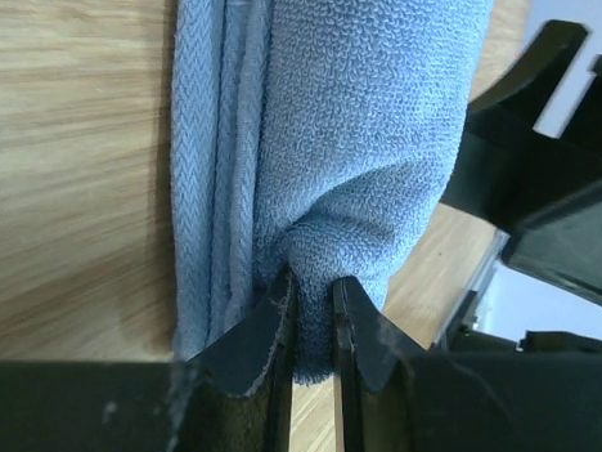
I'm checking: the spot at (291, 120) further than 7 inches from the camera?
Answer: No.
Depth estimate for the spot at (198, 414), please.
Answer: Depth: 41 millimeters.
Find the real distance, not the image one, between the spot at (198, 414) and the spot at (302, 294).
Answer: It comes to 91 millimeters.
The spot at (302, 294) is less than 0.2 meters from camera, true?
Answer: Yes.
